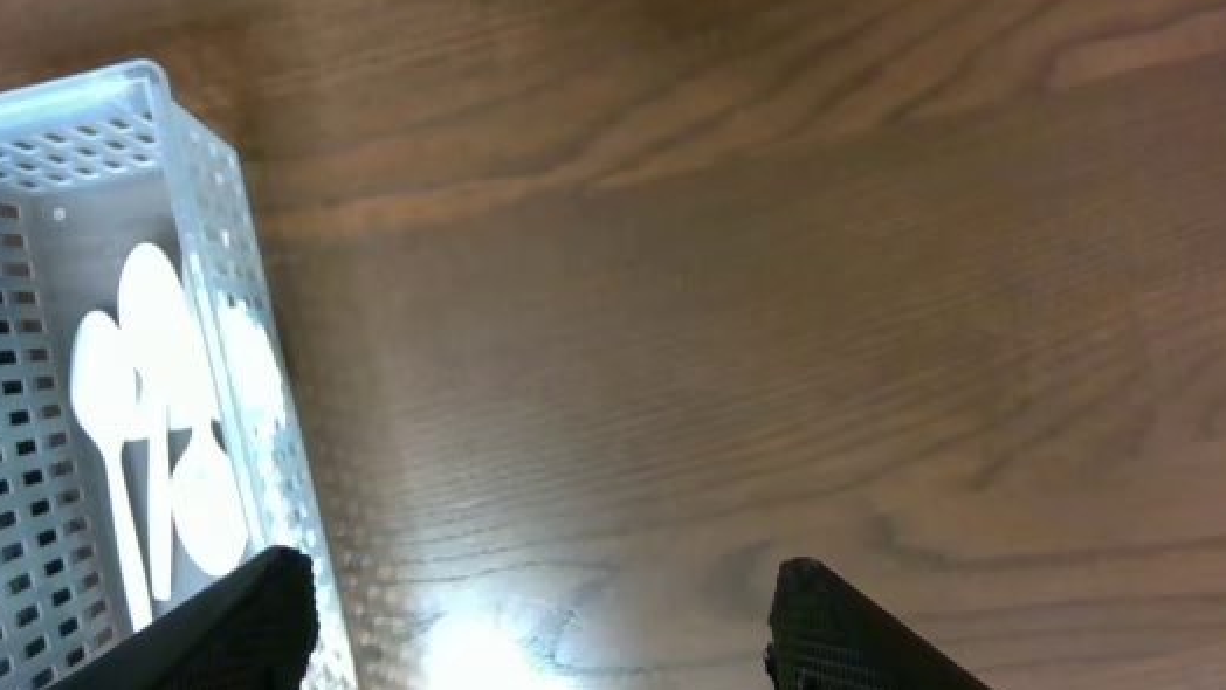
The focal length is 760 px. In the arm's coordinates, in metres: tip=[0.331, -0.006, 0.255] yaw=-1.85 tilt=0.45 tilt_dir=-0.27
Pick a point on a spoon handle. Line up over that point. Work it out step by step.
Spoon handle: pixel (127, 539)
Going straight down, the gripper lands at: (543, 420)
Gap right in the picture ≈ -0.197 m
Gap up in the picture ≈ -0.059 m
Picture right, in the arm's axes = (cos(yaw), sin(yaw)) = (cos(-1.85), sin(-1.85)) = (-0.276, -0.961)
Picture up, in the arm's axes = (-sin(yaw), cos(yaw)) = (0.961, -0.276)
Move = gap right × picture right + gap up × picture up = -0.197 × (-0.276, -0.961) + (-0.059) × (0.961, -0.276) = (-0.002, 0.206) m
Goal = tip + move = (0.331, -0.006) + (-0.002, 0.206) = (0.329, 0.200) m
Length of the move = √((-0.002)² + 0.206²) = 0.206 m
Lined up before moving (within 0.02 m)? 0.206 ≥ 0.02, so no
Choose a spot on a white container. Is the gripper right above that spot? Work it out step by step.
White container: pixel (12, 185)
Going straight down, the gripper lands at: (543, 420)
Gap right in the picture ≈ -0.240 m
Gap up in the picture ≈ 0.106 m
Picture right, in the arm's axes = (cos(yaw), sin(yaw)) = (cos(-1.85), sin(-1.85)) = (-0.276, -0.961)
Picture up, in the arm's axes = (-sin(yaw), cos(yaw)) = (0.961, -0.276)
Move = gap right × picture right + gap up × picture up = -0.240 × (-0.276, -0.961) + 0.106 × (0.961, -0.276) = (0.168, 0.201) m
Goal = tip + move = (0.331, -0.006) + (0.168, 0.201) = (0.499, 0.195) m
Length of the move = √(0.168² + 0.201²) = 0.262 m
Lined up (within 0.02 m)? 0.262 ≥ 0.02, so no
